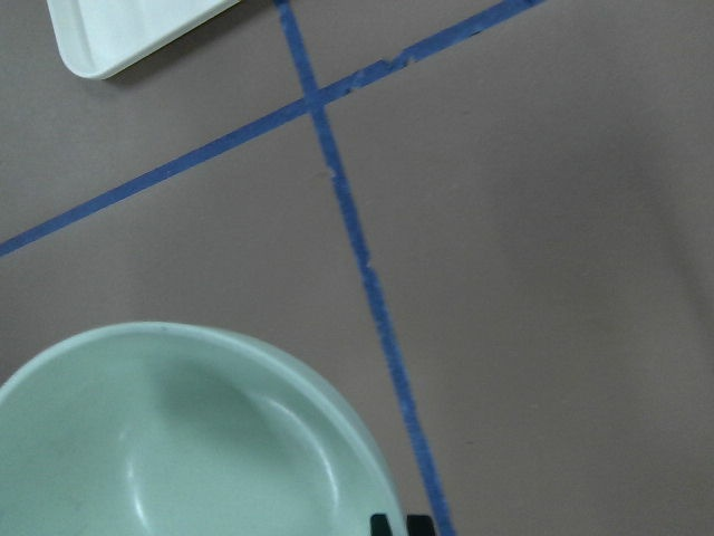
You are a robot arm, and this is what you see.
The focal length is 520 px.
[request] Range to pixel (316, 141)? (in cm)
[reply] 30.7 cm
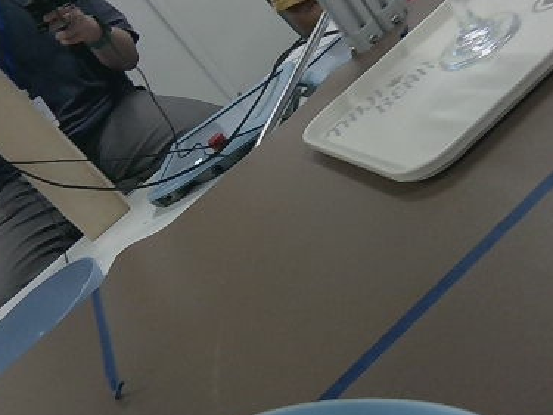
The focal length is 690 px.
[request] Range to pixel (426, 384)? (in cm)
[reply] 29.2 cm
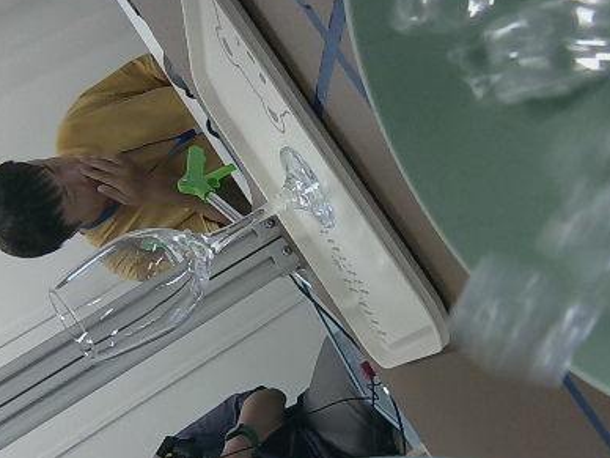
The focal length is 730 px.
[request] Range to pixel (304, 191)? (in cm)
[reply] 54.8 cm
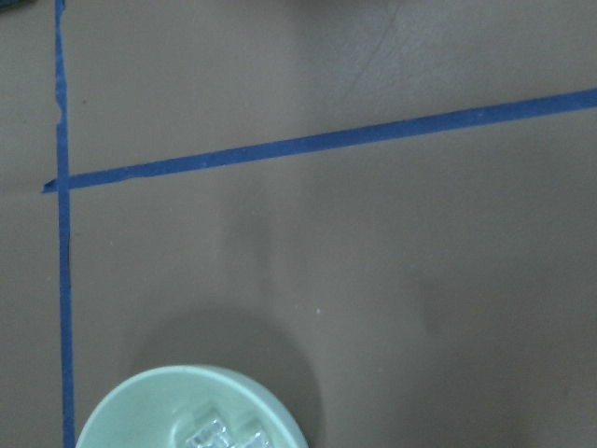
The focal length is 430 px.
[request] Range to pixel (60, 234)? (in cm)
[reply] 30.9 cm
